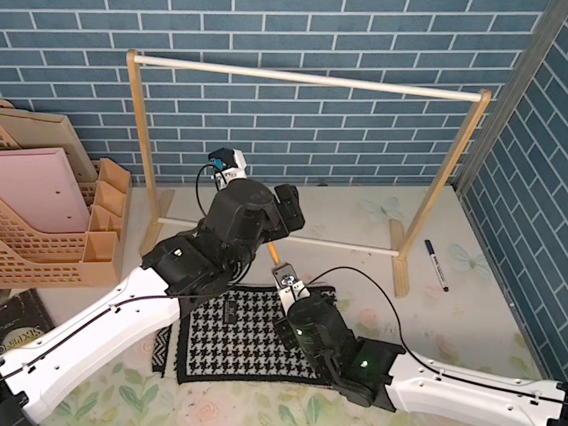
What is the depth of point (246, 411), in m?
0.86
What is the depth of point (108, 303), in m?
0.48
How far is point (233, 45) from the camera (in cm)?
96.3
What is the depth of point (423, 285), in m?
1.04
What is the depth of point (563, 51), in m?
0.91
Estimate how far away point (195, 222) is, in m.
1.15
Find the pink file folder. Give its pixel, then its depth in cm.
(37, 190), 92.9 cm
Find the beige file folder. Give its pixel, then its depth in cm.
(33, 130), 96.6 cm
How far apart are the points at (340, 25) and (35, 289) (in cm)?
85.9
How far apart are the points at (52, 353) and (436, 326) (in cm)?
82.9
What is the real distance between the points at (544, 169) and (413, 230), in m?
0.29
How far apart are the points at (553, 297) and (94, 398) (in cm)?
93.6
